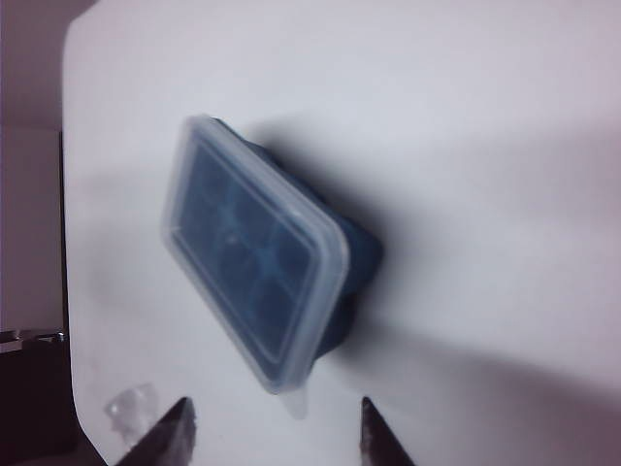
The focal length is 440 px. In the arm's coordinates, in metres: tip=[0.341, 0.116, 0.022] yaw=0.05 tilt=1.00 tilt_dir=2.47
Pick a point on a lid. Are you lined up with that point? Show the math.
Lid: at (262, 251)
Where the gripper would land if lowered straight down: (465, 355)
Gap right in the image ≈ -0.065 m
Gap up in the image ≈ 0.032 m
Image right, in the arm's axes = (cos(yaw), sin(yaw)) = (cos(0.05), sin(0.05)) = (0.999, 0.050)
Image up, in the arm's axes = (-sin(yaw), cos(yaw)) = (-0.050, 0.999)
Move = gap right × image right + gap up × image up = -0.065 × (0.999, 0.050) + 0.032 × (-0.050, 0.999) = (-0.067, 0.029) m
New position = tip + move = (0.341, 0.116) + (-0.067, 0.029) = (0.274, 0.145) m
Distance to move = √((-0.067)² + 0.029²) = 0.073 m
Lined up (within 0.02 m)? 0.073 ≥ 0.02, so no
